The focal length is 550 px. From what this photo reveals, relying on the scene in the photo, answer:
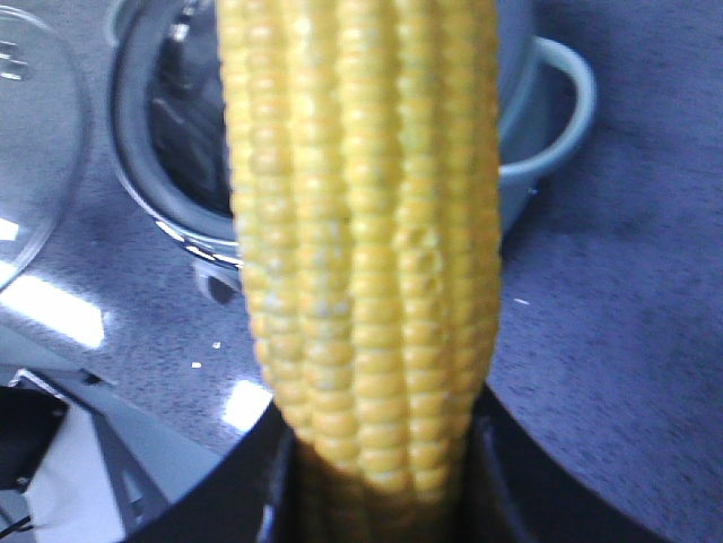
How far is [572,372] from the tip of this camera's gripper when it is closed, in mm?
237

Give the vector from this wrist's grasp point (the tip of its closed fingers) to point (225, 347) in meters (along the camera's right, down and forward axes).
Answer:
(-0.103, 0.032, 0.285)

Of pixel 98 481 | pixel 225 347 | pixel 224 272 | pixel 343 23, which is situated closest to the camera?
pixel 343 23

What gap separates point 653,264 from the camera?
0.324m

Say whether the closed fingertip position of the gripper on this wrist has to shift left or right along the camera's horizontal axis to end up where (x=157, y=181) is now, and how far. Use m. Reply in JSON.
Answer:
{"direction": "left", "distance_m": 0.113}

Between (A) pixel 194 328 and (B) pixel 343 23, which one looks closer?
(B) pixel 343 23

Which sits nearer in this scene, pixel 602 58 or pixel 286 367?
pixel 286 367

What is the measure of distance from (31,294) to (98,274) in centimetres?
7.2

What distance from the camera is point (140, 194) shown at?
0.968 ft

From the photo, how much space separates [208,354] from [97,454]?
8.98 inches

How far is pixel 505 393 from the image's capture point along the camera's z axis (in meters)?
0.329

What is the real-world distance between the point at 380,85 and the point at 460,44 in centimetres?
1.3

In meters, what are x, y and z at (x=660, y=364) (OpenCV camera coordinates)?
(0.162, 0.058, 0.306)

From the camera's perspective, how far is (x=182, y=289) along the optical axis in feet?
1.416

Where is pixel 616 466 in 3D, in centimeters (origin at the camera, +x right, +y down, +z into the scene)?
(13.4, 11.1, 29.8)

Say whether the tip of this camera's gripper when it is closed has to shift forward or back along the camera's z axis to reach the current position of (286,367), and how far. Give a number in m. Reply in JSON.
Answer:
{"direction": "back", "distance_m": 0.038}

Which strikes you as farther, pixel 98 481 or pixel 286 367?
pixel 98 481

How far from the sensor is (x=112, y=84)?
0.330 m

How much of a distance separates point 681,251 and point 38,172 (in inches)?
21.26

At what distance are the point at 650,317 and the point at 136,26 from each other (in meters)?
0.350

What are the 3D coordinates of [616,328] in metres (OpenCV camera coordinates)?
(0.144, 0.040, 0.320)

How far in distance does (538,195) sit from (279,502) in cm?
32.2

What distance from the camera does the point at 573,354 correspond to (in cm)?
32.3

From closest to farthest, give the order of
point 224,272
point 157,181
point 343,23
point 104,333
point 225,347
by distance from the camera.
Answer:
1. point 343,23
2. point 157,181
3. point 224,272
4. point 225,347
5. point 104,333

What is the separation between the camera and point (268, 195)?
7.5cm

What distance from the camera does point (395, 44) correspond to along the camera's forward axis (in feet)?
0.229

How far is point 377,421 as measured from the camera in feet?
0.247
